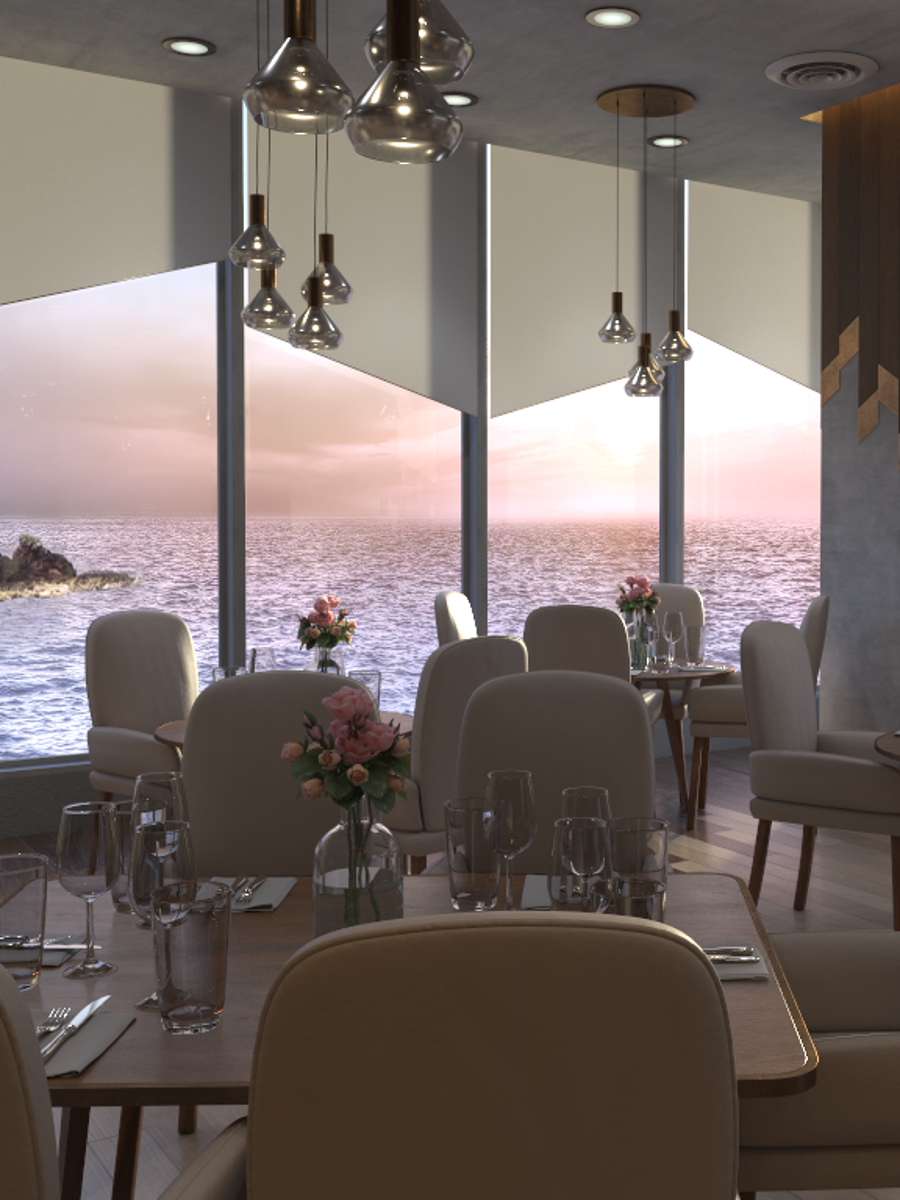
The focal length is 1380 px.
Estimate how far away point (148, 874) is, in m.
1.861
